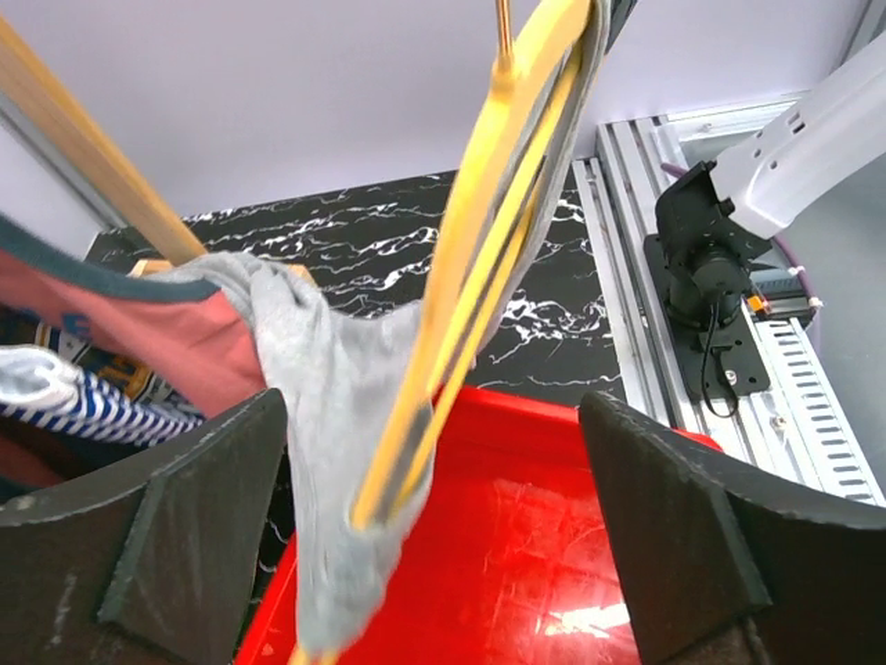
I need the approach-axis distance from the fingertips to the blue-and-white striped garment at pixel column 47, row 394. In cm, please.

6.3

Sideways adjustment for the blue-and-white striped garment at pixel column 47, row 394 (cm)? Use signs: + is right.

-19.0

